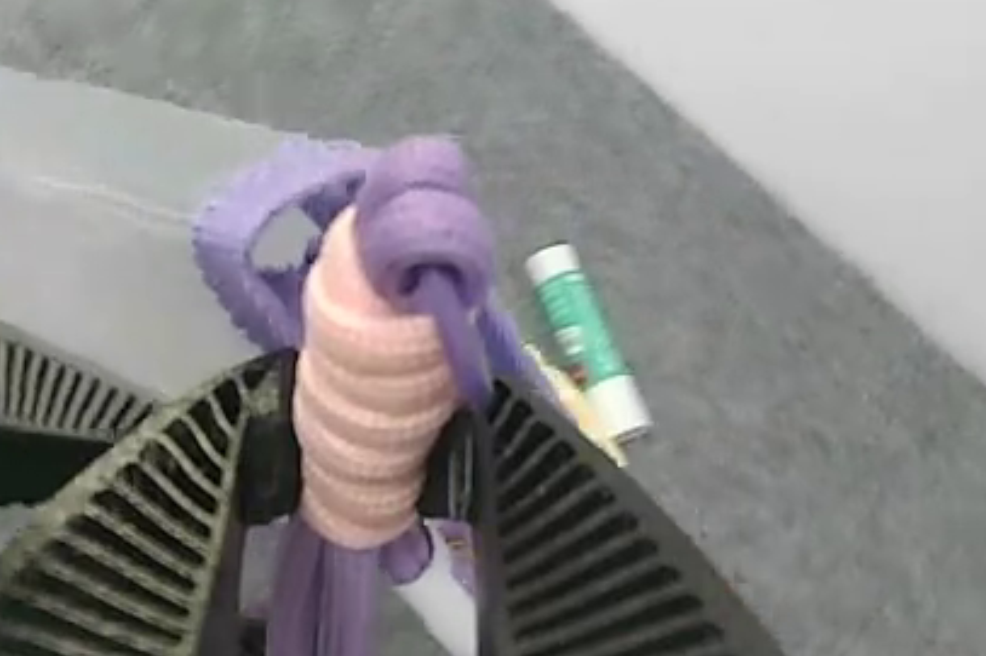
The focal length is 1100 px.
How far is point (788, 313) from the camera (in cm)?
49.1
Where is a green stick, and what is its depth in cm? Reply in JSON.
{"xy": [587, 337], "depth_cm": 44.1}
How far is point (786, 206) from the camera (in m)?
0.527
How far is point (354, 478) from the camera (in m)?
0.121
